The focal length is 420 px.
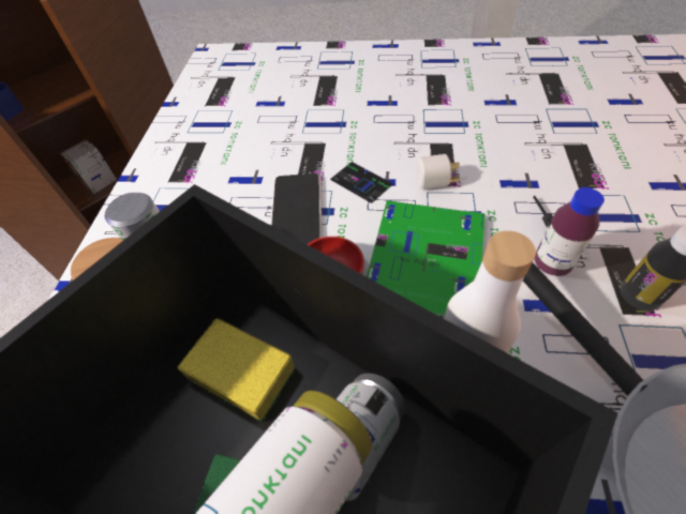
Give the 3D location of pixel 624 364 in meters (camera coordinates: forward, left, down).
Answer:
(0.410, -0.273, 0.104)

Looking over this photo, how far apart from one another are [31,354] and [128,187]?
0.399 m

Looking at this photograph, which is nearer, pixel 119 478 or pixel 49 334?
pixel 49 334

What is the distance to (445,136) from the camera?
71.2 cm

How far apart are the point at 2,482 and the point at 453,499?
39.0 cm

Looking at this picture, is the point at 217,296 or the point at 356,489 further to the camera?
the point at 217,296

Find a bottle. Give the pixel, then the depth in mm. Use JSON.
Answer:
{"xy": [569, 232], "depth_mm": 472}

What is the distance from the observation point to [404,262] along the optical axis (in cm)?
54.6

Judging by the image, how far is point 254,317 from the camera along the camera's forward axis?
1.707ft

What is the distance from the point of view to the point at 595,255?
0.548 metres

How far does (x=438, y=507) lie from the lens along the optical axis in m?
0.387

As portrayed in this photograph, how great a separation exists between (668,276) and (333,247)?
376 millimetres

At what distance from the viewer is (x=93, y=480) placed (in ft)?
1.376

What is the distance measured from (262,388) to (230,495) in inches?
7.15

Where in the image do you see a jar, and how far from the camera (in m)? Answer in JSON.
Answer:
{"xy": [298, 463], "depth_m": 0.260}

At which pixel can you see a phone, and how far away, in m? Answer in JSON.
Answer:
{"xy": [297, 206], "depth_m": 0.624}

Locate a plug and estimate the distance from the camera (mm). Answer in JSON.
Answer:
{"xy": [435, 171], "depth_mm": 608}

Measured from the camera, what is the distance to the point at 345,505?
39.3 centimetres

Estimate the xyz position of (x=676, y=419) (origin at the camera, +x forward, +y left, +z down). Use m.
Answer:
(0.419, -0.331, 0.161)

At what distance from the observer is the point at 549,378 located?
0.285 metres

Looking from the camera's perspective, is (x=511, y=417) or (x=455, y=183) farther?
(x=455, y=183)
